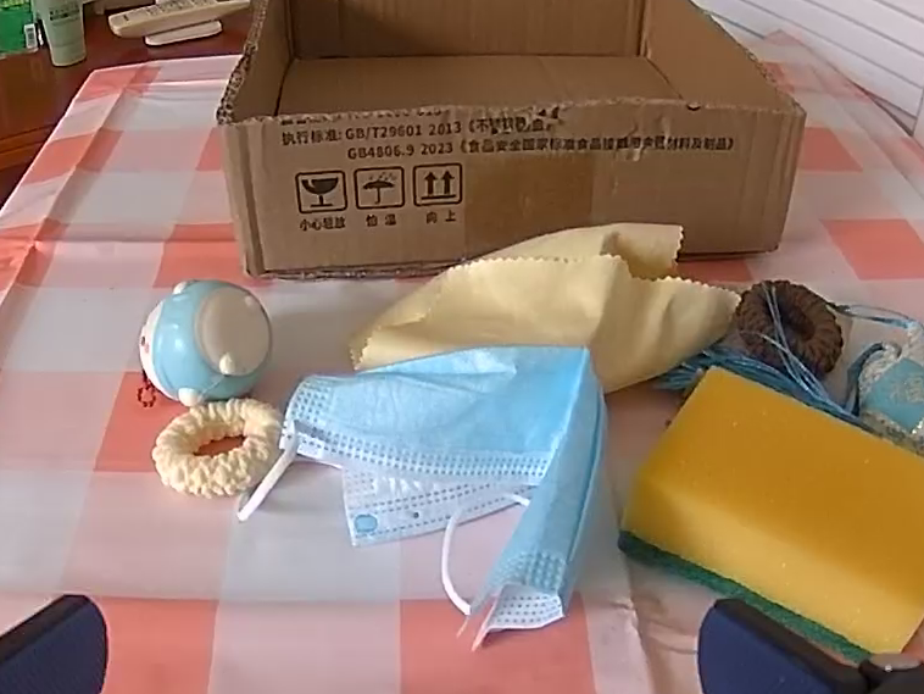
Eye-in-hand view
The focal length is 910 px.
Operator: Starting at the yellow sponge in the picture, which direction, right or left, leads horizontally to the blue round toy?
A. right B. left
Robot: B.
Operator: Would light from a torch held at the yellow sponge have to travel left or right across the picture to reach the blue round toy?
A. right B. left
Robot: B.
